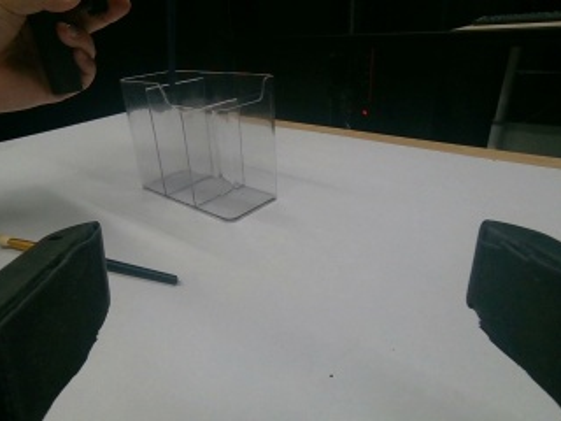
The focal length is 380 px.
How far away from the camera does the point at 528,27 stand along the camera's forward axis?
3.260 ft

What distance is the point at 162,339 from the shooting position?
18.5cm

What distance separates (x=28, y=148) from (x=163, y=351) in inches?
18.63

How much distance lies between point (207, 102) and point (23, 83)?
14.8cm

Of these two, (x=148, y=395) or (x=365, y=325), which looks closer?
(x=148, y=395)

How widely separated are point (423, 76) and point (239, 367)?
183.7 centimetres

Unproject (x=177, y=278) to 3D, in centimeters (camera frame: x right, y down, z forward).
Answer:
(-6.2, 4.1, 22.6)

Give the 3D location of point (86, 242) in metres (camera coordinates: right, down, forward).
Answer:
(-0.038, 0.006, 0.072)

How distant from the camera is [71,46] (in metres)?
0.282

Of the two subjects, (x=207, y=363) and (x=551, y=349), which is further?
(x=207, y=363)

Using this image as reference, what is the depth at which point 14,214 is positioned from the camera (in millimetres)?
319

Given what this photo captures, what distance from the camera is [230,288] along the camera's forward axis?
0.726ft

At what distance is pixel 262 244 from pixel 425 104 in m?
1.705

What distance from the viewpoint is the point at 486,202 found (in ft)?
1.029

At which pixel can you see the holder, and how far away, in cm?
(200,139), 27.4 cm

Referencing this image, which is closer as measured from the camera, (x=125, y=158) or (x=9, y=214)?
(x=9, y=214)

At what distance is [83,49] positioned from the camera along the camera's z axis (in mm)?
290

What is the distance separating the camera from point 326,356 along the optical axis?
0.573 feet
